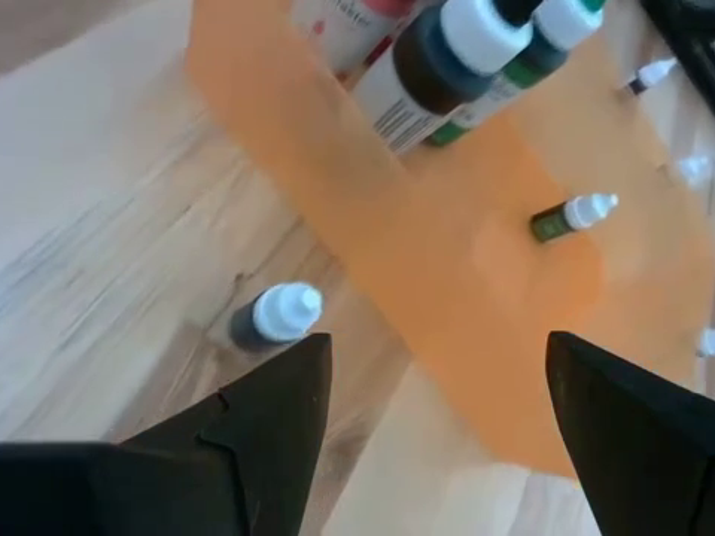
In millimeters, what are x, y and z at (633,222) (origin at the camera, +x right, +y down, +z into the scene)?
(183, -30, 304)

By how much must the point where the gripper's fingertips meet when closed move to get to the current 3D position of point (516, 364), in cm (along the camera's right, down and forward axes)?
(4.1, 1.6, 7.0)

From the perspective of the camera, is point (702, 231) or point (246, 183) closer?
point (246, 183)

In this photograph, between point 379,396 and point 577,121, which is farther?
point 577,121

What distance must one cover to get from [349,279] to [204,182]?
72mm

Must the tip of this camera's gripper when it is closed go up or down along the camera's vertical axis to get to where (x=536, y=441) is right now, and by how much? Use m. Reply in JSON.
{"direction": "down", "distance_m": 0.056}

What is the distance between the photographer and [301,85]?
0.526ft

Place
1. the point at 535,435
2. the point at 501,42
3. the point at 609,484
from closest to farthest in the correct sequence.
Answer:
the point at 609,484 < the point at 501,42 < the point at 535,435

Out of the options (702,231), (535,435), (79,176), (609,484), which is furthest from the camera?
(702,231)

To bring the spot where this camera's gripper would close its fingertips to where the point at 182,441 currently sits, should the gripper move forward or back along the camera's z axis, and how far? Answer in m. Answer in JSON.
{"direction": "back", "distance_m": 0.046}

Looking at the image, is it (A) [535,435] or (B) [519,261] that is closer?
(A) [535,435]

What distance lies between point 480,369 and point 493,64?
0.383 feet

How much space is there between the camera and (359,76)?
0.673ft

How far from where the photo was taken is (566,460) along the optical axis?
0.200 m

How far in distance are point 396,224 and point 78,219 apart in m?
0.107

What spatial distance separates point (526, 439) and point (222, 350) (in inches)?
5.36

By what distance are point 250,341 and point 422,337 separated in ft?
0.245

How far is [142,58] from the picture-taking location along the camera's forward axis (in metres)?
0.195

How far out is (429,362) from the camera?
0.219 meters

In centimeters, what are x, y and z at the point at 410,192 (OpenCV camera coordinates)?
(1.8, -2.5, 15.8)

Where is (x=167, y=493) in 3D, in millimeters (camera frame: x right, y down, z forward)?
(-18, 22, 48)

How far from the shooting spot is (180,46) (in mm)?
205

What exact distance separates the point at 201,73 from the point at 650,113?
0.439 metres

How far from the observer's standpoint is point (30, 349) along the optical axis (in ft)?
0.495

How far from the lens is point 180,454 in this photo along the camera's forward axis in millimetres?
56

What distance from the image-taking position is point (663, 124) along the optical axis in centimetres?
46.1

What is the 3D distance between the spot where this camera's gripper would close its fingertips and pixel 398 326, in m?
0.112
